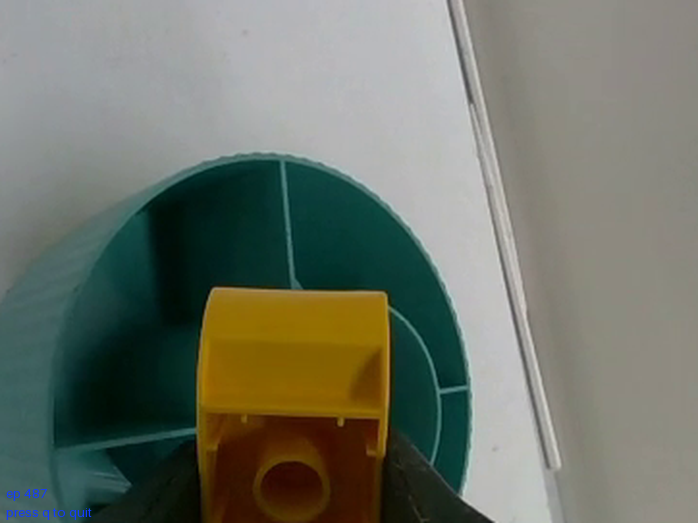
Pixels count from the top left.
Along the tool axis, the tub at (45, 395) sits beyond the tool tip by 0.9 inches.
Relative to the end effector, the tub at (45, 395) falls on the left.
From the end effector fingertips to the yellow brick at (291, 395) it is 1.0 inches.
